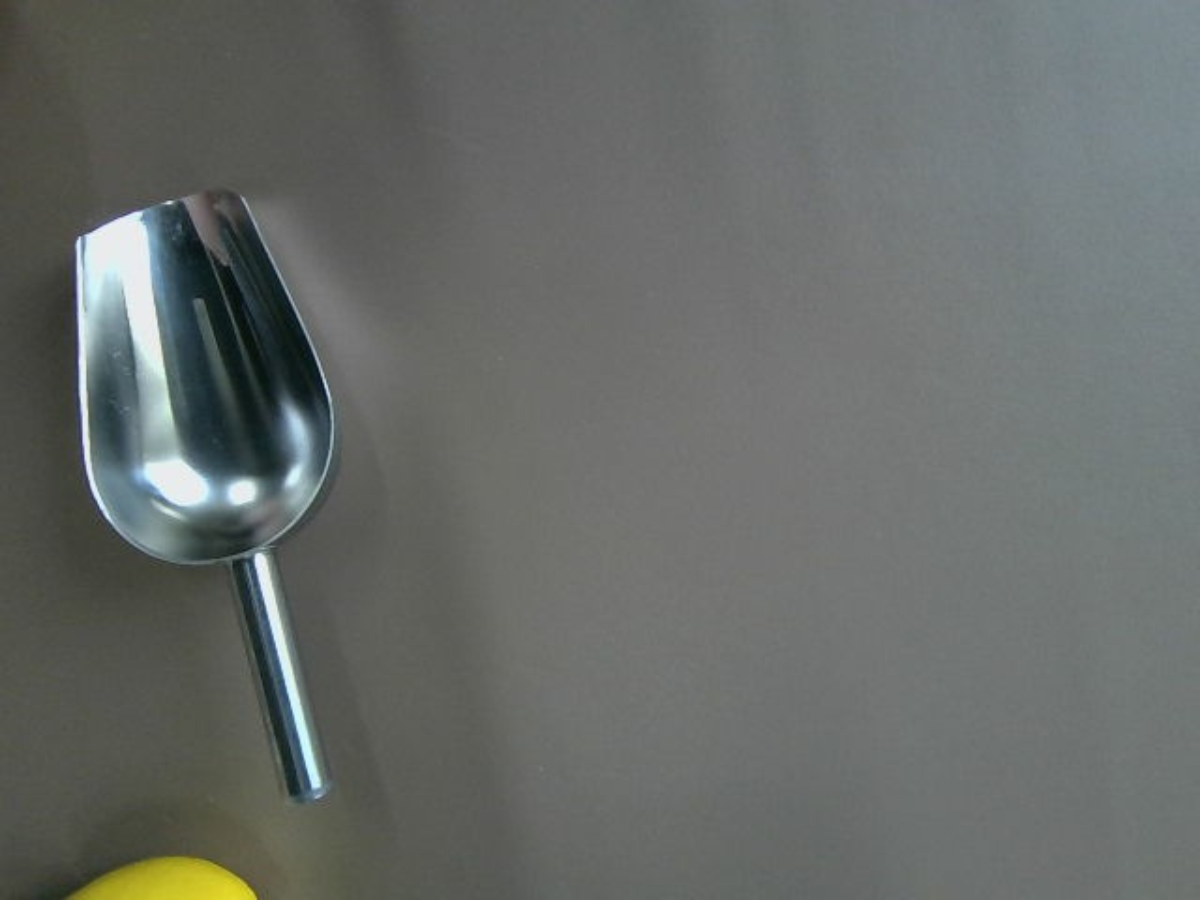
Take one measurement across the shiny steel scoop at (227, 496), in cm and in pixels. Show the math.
Physical span: about 8.6 cm
Edges: (97, 499), (320, 494)
Apparent span = sqrt((320 - 97)^2 + (499 - 494)^2) = 223 px
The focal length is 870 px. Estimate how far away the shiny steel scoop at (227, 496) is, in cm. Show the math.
Depth = focal length * physical span / apparent span = 870 * 8.6 / 223 = 33.6 cm
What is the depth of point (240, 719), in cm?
38.0
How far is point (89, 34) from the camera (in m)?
0.35
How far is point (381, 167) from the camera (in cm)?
34.9
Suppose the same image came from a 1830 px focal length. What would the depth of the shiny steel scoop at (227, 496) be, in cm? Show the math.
Depth = focal length * physical span / apparent span = 1830 * 8.6 / 223 = 70.6 cm
